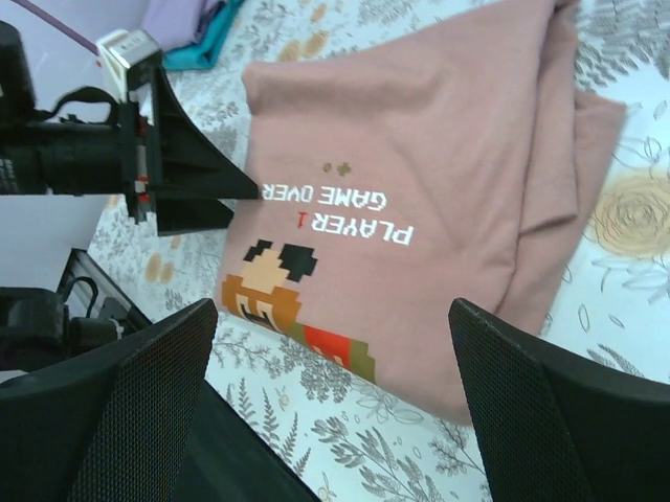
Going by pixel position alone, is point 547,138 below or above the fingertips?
In the shot, point 547,138 is above the fingertips.
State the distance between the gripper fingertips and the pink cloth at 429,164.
Distance from the fingertips to the pink cloth at 429,164: 148 millimeters.
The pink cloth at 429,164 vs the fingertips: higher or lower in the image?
In the image, the pink cloth at 429,164 appears higher than the fingertips.
